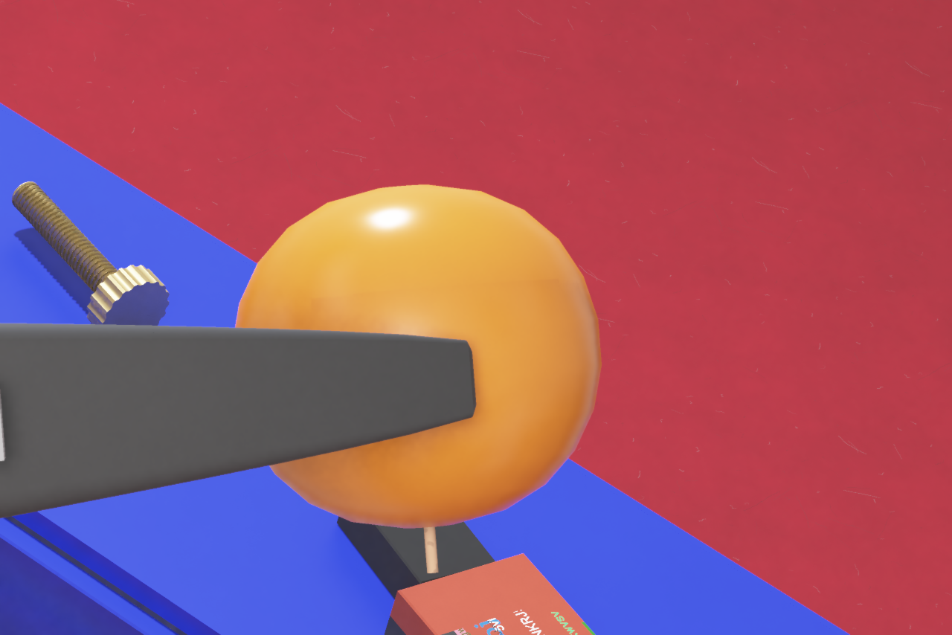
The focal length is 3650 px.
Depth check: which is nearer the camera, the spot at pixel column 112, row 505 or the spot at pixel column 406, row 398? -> The spot at pixel column 406, row 398.
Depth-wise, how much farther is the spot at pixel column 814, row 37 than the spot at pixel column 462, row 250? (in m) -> 2.39 metres.
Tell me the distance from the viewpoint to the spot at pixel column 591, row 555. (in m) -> 1.70 metres.
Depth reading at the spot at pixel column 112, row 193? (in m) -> 1.83 metres.
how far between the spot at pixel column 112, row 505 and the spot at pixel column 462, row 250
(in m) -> 0.91 metres.
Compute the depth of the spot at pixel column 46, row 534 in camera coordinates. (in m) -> 1.64 metres.
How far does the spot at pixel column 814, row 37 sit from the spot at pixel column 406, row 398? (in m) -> 2.45 metres.
